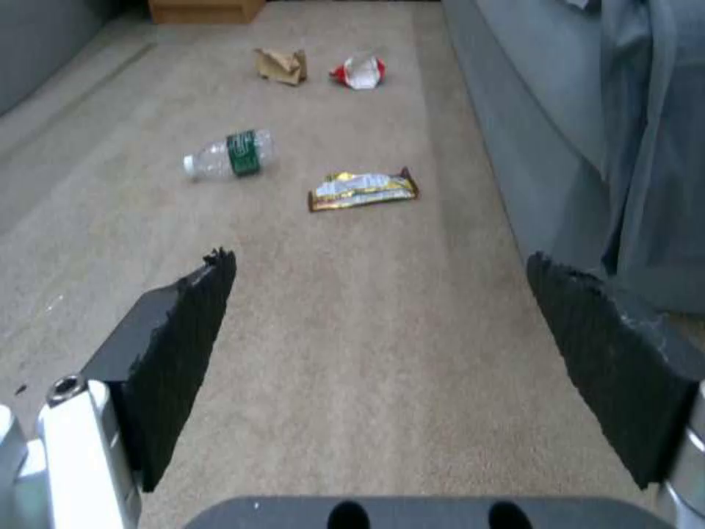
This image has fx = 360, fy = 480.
[INFO] range delta the bottle at (229, 154) minus the spot at (275, 336): 22.0 cm
[INFO] the spot at (580, 198) z-depth: 41.1 cm
[INFO] the spot at (496, 155) depth (from camera): 70.6 cm
[INFO] d_depth(the spot at (340, 42), the spot at (94, 129)): 40.8 cm
[INFO] the spot at (613, 234) camera range: 36.8 cm
[INFO] measured depth of the spot at (178, 91): 103.7 cm
[INFO] real distance the bottle at (229, 154) to the spot at (94, 129): 44.8 cm
